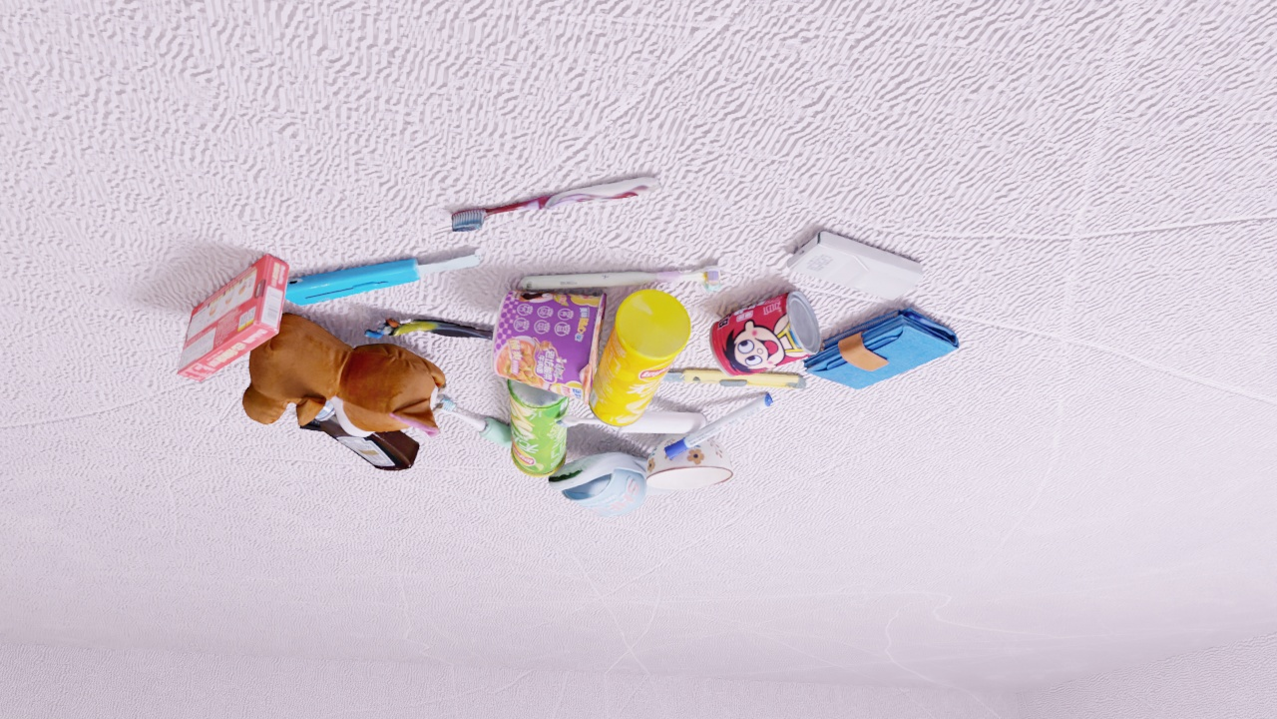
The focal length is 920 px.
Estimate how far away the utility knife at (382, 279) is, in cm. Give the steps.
Edges: (285, 294), (478, 253)
True span across the view ≈ 18.6 cm
Span in pixels = √((478 − 285)² + (294 − 253)²) = 197 px
Distance from the camera = focal length × true span ÷ span in pixels = 920 × 18.6 ÷ 197 = 86.9 cm
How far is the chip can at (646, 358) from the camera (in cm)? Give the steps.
Edges: (662, 290), (615, 427)
True span across the view ≈ 14.7 cm
Span in pixels = √((662 − 615)² + (427 − 290)²) = 145 px
Distance from the camera = focal length × true span ÷ span in pixels = 920 × 14.7 ÷ 145 = 93.3 cm
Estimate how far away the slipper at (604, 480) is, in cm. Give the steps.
Edges: (549, 484), (648, 484)
True span across the view ≈ 13.3 cm
Span in pixels = 648 − 549 = 99 px
Distance from the camera = focal length × true span ÷ span in pixels = 920 × 13.3 ÷ 99 = 123.6 cm
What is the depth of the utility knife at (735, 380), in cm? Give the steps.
Edges: (666, 374), (806, 382)
True span across the view ≈ 16.1 cm
Span in pixels = √((806 − 666)² + (382 − 374)²) = 140 px
Distance from the camera = focal length × true span ÷ span in pixels = 920 × 16.1 ÷ 140 = 105.8 cm
